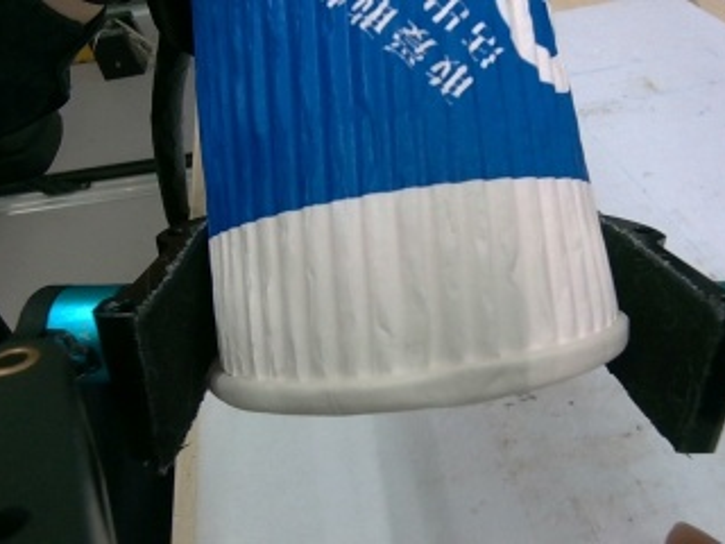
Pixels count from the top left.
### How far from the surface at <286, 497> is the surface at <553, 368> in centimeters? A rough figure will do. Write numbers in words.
Eighteen centimetres.

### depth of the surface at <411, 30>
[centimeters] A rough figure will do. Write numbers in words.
Seven centimetres.

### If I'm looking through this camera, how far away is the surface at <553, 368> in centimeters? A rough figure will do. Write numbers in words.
Seven centimetres.

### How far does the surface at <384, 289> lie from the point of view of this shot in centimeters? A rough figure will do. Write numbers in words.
Seven centimetres.

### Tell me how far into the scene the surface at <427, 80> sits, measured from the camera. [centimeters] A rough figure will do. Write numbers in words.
Seven centimetres.

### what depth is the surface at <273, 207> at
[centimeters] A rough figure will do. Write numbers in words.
Eight centimetres.

